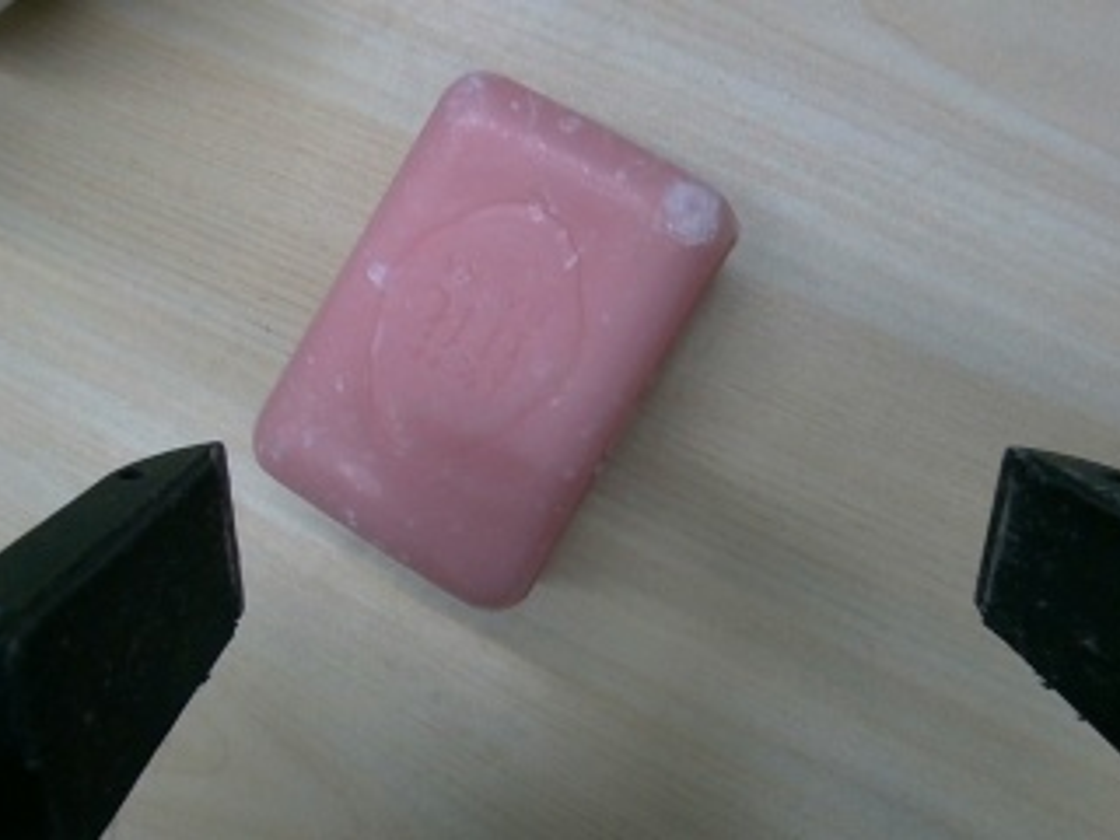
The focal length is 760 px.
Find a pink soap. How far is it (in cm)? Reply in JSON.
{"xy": [547, 243], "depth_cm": 12.0}
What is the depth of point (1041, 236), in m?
0.136
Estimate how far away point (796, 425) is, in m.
0.142
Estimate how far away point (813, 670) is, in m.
0.140
